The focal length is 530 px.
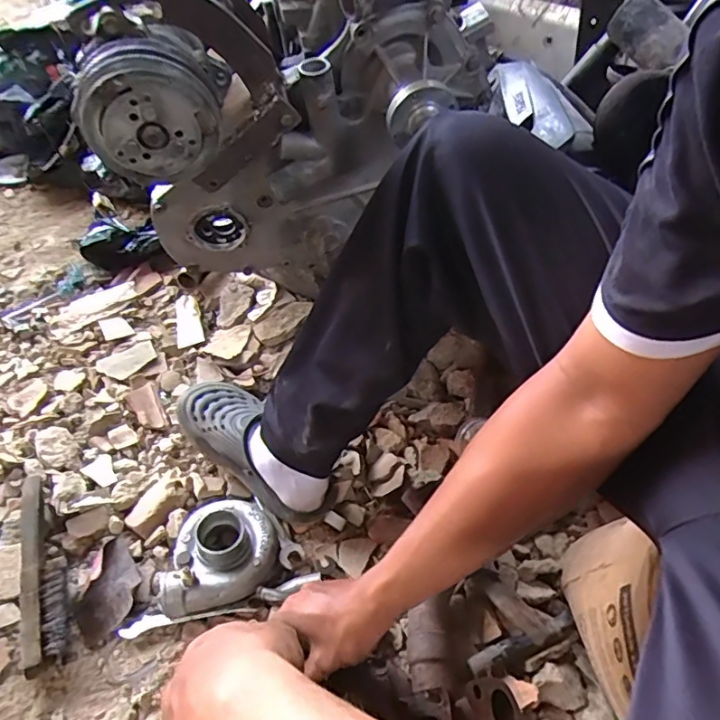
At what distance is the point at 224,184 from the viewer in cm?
63.7

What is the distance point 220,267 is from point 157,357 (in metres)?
0.213

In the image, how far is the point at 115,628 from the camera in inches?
24.22

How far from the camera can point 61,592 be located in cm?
60.1

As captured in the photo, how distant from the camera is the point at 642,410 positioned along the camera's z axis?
1.179ft

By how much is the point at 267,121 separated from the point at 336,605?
0.494 metres

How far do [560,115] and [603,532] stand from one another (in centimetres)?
54.3

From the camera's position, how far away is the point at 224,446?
72.0 centimetres

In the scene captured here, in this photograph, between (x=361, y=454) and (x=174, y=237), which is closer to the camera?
(x=174, y=237)

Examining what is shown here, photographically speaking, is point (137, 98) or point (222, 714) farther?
point (137, 98)

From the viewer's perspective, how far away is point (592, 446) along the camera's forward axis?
0.379 m

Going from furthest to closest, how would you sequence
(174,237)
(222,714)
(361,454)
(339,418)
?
(361,454) > (174,237) > (339,418) > (222,714)

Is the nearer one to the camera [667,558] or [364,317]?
[667,558]

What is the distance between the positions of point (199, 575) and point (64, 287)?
0.643 m

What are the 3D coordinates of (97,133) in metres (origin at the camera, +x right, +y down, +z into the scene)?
(-0.235, -0.203, 0.475)

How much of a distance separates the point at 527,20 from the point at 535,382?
3.669 feet

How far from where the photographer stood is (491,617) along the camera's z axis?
2.025 feet

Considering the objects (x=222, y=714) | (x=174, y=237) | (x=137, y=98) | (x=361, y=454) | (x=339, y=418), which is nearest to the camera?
(x=222, y=714)

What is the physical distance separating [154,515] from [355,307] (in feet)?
1.264

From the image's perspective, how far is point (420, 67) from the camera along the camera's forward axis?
56.0 centimetres

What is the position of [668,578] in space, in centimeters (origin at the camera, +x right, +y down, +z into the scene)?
(19.0, 13.4, 32.7)

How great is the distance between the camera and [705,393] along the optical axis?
1.167ft

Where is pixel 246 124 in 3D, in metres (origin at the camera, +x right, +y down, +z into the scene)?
(-0.123, -0.255, 0.575)
